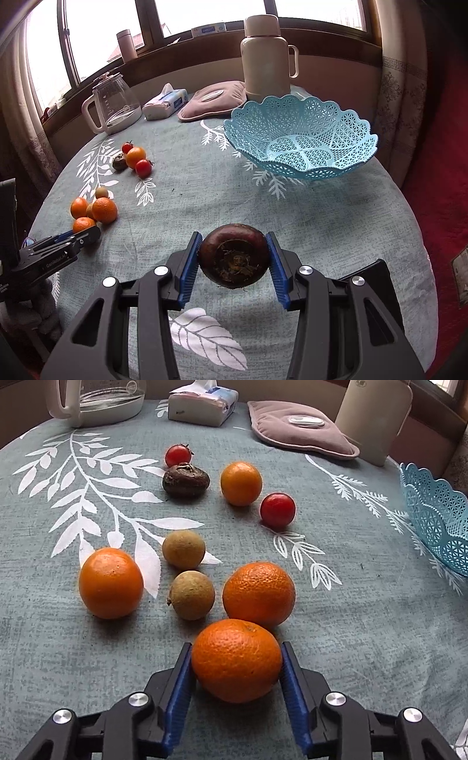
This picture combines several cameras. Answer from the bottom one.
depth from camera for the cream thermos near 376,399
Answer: 33.8 centimeters
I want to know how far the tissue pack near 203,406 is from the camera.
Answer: 35.4 centimeters
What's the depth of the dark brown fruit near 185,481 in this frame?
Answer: 21.7 centimeters
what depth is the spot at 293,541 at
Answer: 20.9 centimeters
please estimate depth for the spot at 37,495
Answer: 20.0 centimeters
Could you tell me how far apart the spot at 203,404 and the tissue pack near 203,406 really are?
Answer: 0.2 centimeters
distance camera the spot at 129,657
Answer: 12.2 centimeters
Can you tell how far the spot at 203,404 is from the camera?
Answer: 35.2 centimeters
